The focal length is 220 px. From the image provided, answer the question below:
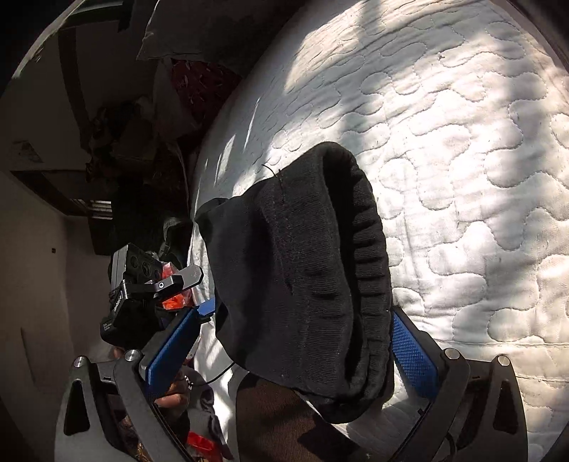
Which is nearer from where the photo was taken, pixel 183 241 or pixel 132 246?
pixel 132 246

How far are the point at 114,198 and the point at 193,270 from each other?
0.941m

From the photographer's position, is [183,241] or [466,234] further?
[183,241]

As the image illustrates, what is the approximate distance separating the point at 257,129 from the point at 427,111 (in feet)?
0.630

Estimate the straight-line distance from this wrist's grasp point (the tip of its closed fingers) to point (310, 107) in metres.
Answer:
0.141

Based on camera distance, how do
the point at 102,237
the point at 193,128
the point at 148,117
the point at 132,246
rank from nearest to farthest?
1. the point at 132,246
2. the point at 193,128
3. the point at 148,117
4. the point at 102,237

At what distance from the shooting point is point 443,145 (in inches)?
2.74

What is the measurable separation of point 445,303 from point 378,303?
0.030m

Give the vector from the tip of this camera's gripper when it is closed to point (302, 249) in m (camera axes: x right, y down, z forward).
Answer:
(0.004, -0.034, -0.041)

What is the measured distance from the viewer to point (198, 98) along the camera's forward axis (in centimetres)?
51.0

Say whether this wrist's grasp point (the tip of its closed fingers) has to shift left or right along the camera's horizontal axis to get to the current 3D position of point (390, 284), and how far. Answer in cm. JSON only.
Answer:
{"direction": "right", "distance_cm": 4.5}

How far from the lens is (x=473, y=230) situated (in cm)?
6.1

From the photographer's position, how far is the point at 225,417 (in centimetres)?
34.4

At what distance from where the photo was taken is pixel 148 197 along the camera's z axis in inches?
27.25

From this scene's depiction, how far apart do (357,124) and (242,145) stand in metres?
0.194

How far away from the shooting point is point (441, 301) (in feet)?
0.238

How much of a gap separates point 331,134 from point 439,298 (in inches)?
4.45

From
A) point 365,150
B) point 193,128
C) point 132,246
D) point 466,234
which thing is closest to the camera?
point 466,234

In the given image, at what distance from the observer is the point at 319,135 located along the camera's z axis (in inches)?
5.33

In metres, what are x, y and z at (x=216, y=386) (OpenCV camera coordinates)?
(-0.168, 0.326, 0.405)

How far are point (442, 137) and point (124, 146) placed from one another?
3.678 ft

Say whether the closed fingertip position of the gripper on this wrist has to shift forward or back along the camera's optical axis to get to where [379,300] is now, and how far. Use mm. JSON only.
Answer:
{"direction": "back", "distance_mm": 41}

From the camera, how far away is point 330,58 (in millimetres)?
122

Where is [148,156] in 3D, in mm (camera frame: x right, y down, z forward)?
(-648, -402, 797)

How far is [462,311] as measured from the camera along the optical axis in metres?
0.064

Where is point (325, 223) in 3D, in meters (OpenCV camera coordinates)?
(0.013, -0.008, 0.081)

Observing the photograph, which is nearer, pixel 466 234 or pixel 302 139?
pixel 466 234
